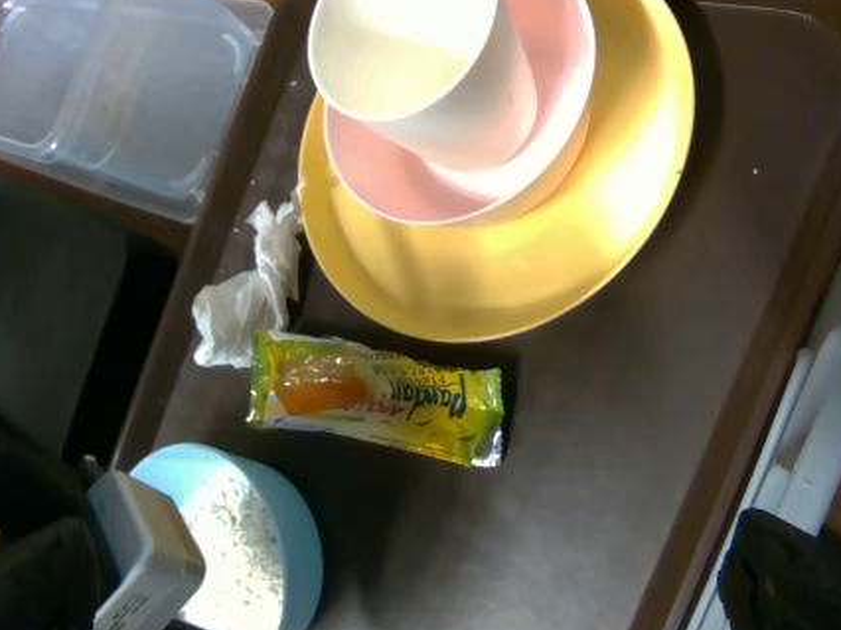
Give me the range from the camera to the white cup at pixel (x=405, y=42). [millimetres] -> Somewhere near 233 millimetres.
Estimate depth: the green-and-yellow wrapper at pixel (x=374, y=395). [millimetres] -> Around 304 millimetres.
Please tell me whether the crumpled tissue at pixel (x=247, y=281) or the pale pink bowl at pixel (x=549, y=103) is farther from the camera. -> My answer is the crumpled tissue.
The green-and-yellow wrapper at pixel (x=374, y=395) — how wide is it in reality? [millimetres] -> Somewhere near 43 millimetres.
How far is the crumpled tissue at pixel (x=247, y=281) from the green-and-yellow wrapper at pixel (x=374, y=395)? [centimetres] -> 9.1 centimetres
